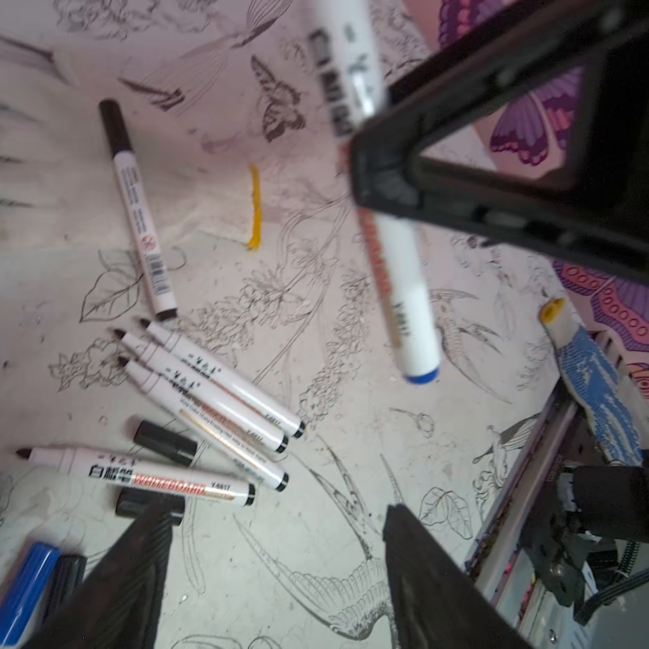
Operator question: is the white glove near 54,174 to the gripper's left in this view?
Yes
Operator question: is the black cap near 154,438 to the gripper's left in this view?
Yes
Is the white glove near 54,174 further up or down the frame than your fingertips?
The white glove near 54,174 is further up in the frame.
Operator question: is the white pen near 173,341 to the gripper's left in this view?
Yes
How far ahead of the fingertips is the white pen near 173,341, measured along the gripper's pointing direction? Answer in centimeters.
It's 13.1 cm.
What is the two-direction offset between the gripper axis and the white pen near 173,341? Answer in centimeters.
The alignment correction needed for the white pen near 173,341 in the tool frame is 6.6 cm to the left and 2.5 cm down.
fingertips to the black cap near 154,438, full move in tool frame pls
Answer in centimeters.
It's 7.0 cm to the left, 6.0 cm down and 9.1 cm forward in the gripper's frame.
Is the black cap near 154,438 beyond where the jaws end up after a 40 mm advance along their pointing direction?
Yes
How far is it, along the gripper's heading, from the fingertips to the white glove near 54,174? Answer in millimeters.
Still 170 mm.
